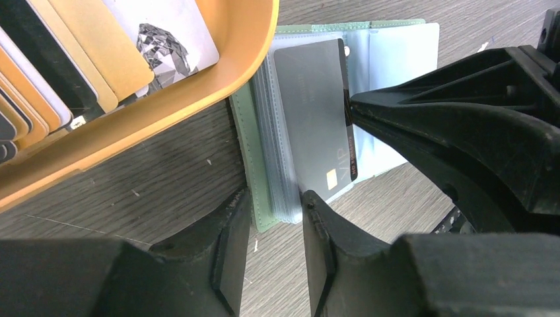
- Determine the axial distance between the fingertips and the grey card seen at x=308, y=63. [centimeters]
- 4.5 centimeters
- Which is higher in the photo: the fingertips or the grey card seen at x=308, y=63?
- the grey card seen at x=308, y=63
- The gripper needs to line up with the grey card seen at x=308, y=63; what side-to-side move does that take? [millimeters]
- 16 millimeters to the right
